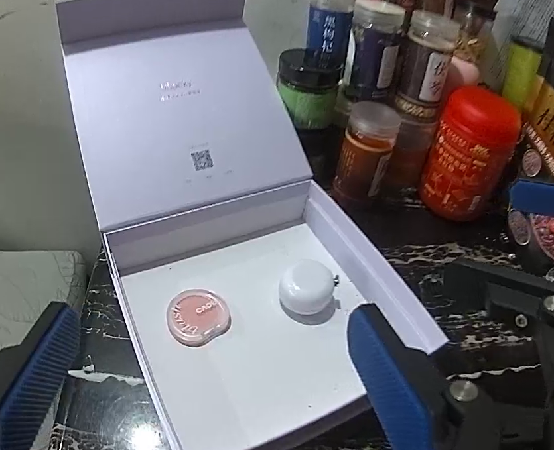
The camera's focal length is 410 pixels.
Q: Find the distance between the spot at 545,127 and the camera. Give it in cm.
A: 43.3 centimetres
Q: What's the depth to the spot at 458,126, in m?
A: 0.439 metres
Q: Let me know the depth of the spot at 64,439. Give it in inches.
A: 10.3 inches
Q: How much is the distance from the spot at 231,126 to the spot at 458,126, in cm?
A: 26.5 centimetres
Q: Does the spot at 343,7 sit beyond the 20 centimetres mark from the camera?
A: Yes
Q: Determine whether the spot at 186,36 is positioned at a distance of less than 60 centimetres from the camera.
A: Yes
